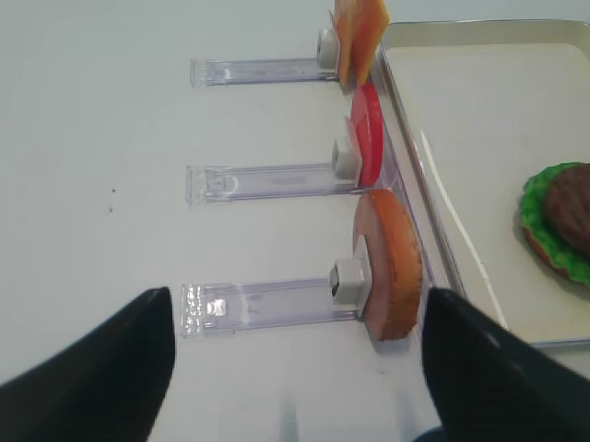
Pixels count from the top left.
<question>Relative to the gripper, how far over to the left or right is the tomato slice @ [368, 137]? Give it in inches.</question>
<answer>Right 2.2 inches.</answer>
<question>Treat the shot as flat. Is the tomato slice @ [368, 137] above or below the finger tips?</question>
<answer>Above.</answer>
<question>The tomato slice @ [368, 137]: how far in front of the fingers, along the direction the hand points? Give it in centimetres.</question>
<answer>23.7 centimetres.</answer>
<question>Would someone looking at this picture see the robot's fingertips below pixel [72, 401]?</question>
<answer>No.</answer>
